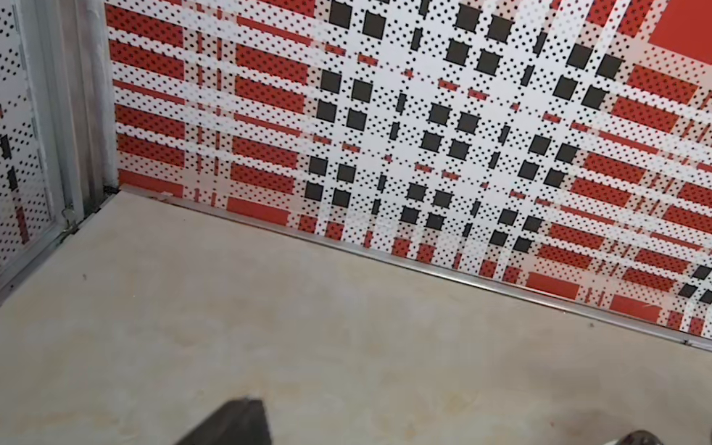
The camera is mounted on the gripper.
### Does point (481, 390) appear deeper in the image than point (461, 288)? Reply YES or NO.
NO

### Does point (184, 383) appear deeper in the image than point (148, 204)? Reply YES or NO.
NO

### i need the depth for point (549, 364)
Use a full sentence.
From the lens, point (549, 364) is about 50.0 centimeters away.

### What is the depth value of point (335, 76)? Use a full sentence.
The camera is separated from point (335, 76) by 48.2 centimeters.

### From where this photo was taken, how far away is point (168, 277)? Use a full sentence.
The estimated depth of point (168, 277) from the camera is 52.0 centimeters.

